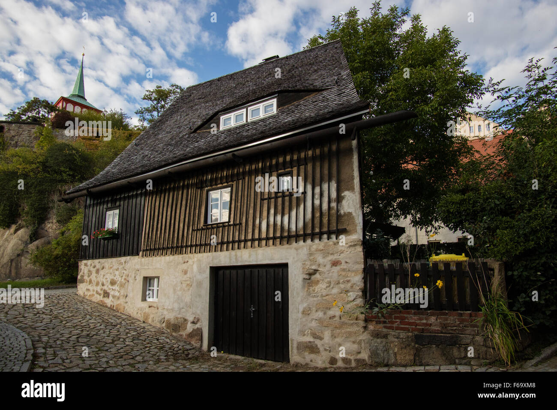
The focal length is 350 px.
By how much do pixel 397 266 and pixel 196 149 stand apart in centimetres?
591

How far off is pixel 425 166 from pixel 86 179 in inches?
803

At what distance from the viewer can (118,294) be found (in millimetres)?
10109

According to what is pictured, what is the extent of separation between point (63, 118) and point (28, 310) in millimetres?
29609

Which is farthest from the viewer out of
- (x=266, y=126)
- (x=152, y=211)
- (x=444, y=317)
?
(x=152, y=211)

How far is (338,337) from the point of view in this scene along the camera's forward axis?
6176 millimetres

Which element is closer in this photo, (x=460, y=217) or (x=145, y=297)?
(x=460, y=217)

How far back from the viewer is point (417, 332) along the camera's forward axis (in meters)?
5.52

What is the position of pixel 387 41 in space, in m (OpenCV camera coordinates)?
(4.35, -6.53, 13.92)

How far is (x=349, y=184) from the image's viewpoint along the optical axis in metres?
6.72

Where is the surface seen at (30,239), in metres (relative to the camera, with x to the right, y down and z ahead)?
(-14.77, 2.08, 20.70)

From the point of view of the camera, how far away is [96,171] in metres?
22.9

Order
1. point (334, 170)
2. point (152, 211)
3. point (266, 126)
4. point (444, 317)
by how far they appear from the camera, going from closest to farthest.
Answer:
point (444, 317), point (334, 170), point (266, 126), point (152, 211)

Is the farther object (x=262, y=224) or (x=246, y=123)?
(x=246, y=123)

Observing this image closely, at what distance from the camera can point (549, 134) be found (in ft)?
20.0

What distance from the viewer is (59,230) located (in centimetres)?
2025

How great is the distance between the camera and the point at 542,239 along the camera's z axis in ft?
16.9

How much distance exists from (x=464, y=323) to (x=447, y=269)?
2.76 feet

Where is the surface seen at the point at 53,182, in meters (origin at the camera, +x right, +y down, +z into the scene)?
(-14.14, -1.41, 21.86)

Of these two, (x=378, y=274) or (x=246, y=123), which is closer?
(x=378, y=274)

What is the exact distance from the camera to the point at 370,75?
13.8 metres

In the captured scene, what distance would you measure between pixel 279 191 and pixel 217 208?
1971mm
